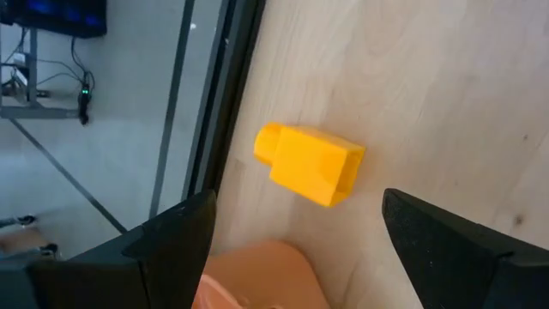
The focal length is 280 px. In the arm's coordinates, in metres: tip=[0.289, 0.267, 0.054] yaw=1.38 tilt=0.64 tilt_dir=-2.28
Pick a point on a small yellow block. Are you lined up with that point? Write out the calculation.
Small yellow block: at (310, 163)
Going straight down, the gripper lands at: (332, 194)
Error right in the image ≈ -0.011 m
Error up in the image ≈ 0.014 m
Image right, in the arm's axes = (cos(yaw), sin(yaw)) = (cos(1.38), sin(1.38)) = (0.190, 0.982)
Image up, in the arm's axes = (-sin(yaw), cos(yaw)) = (-0.982, 0.190)
Move = error right × image right + error up × image up = -0.011 × (0.190, 0.982) + 0.014 × (-0.982, 0.190) = (-0.016, -0.008) m
Goal = tip + move = (0.289, 0.267) + (-0.016, -0.008) = (0.273, 0.259) m
Distance to move = √((-0.016)² + (-0.008)²) = 0.018 m
Lined up (within 0.02 m)? 0.018 < 0.02, so yes
